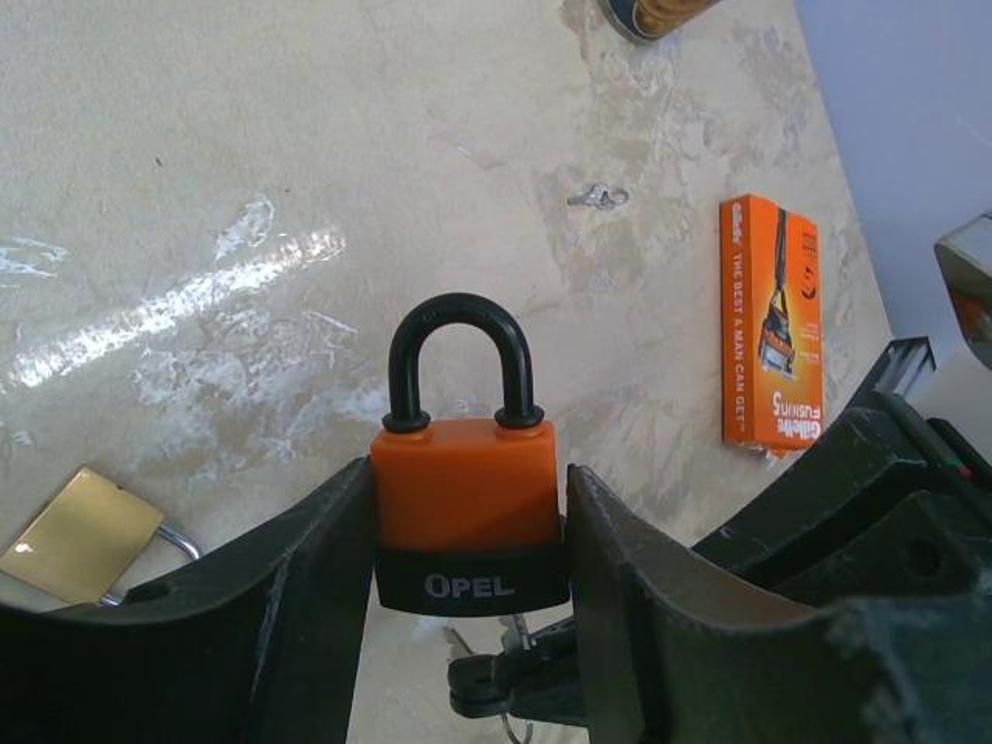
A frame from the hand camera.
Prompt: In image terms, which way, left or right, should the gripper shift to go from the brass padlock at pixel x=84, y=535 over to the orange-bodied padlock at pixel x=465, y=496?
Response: Right

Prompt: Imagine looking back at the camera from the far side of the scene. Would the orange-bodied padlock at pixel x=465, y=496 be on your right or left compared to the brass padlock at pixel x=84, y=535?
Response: Left

